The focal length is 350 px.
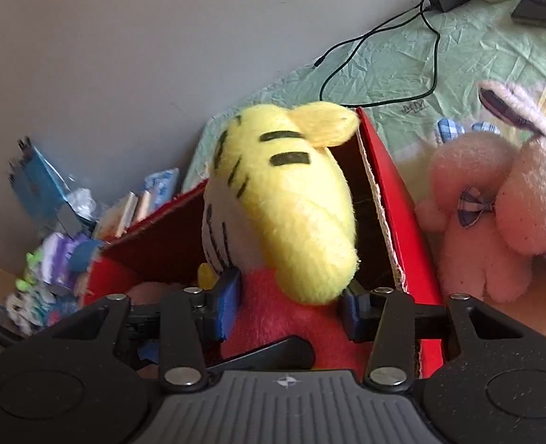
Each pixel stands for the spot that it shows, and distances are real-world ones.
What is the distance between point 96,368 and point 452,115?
0.358 m

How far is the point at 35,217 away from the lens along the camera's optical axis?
851 millimetres

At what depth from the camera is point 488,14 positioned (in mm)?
345

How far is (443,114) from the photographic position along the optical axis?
320mm

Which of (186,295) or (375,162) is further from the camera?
(375,162)

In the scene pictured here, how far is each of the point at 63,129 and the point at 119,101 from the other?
0.650 feet

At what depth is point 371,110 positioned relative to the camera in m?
0.394

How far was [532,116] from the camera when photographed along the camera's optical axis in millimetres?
145

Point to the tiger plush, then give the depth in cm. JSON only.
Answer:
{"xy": [288, 213], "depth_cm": 12.3}

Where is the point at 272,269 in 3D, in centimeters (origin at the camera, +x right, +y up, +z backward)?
(0.0, -1.9, -14.1)

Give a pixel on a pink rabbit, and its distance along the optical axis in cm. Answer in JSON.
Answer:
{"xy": [536, 222], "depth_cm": 14.0}

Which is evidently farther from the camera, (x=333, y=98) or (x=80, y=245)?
(x=80, y=245)

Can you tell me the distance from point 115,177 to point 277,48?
536 millimetres

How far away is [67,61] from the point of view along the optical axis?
0.576 m

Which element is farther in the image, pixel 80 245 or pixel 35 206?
pixel 35 206

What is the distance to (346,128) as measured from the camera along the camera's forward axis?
5.30 inches

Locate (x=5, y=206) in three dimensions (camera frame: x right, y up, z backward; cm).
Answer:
(-97.4, 2.7, -100.1)

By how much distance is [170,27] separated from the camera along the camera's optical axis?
528 millimetres

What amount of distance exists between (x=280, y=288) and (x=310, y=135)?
0.205 ft
